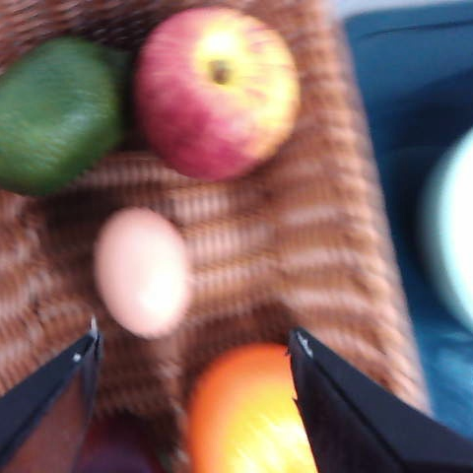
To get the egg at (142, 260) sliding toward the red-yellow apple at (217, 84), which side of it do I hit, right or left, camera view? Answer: left
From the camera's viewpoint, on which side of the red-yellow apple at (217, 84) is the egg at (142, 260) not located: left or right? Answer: right
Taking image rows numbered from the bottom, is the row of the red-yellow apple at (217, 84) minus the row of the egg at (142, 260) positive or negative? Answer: positive
